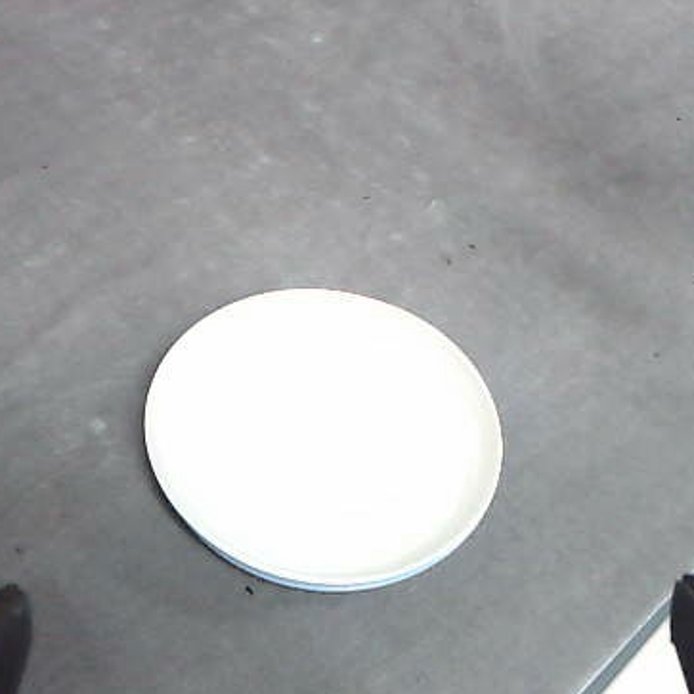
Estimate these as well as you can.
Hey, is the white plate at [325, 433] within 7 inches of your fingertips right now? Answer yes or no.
No.
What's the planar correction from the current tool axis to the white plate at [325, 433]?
0.7 inches to the left; 5.1 inches down.
